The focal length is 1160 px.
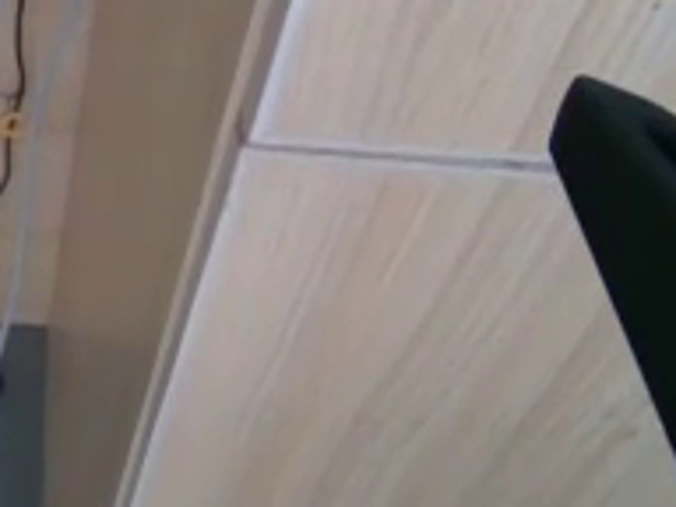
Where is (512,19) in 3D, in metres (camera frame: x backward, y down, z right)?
(-0.387, -0.073, 0.052)

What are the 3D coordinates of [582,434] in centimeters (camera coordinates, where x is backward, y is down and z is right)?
(-60.2, 8.3, 10.7)

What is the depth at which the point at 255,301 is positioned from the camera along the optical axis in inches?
19.08

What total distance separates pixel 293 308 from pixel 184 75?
108 millimetres

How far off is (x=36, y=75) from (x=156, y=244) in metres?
0.517

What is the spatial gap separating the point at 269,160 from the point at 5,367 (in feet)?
2.934

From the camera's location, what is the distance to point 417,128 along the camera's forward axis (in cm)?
41.9

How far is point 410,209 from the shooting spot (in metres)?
0.453

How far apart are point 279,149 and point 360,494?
26.2 centimetres

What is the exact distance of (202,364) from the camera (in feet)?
1.691

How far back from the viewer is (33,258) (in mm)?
1200

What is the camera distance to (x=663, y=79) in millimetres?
419

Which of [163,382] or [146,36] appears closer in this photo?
[163,382]

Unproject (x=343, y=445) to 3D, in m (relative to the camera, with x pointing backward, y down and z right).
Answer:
(-0.584, 0.090, -0.001)

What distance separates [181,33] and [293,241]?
0.121 meters

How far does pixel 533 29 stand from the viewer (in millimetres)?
391

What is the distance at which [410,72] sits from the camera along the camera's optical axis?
398mm

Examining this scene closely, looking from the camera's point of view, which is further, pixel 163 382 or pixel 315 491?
pixel 315 491

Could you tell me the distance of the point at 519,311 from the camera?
20.25 inches

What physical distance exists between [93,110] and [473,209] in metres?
0.478
